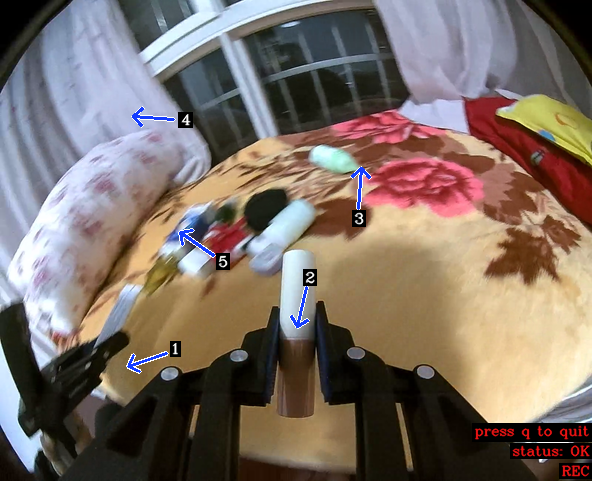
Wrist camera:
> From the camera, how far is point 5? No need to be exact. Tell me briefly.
That's 344 millimetres.
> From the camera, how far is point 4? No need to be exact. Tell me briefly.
Point 4 sits about 511 millimetres away.
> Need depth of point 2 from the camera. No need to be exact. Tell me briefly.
105 millimetres, roughly.
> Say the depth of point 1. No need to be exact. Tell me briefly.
About 192 millimetres.
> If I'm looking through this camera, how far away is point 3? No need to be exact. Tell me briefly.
Depth: 385 millimetres.
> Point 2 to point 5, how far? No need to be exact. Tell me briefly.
It's about 319 millimetres.
